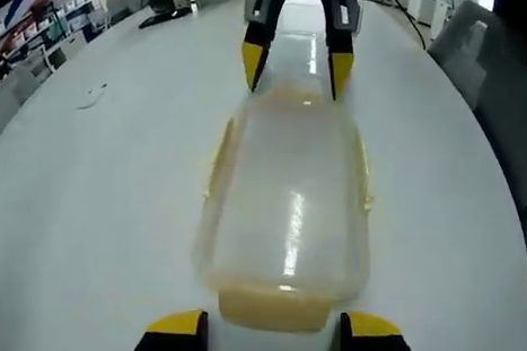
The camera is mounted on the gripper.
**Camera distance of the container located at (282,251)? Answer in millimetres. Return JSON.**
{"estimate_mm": 149}

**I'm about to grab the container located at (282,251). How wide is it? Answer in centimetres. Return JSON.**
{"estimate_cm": 11.8}

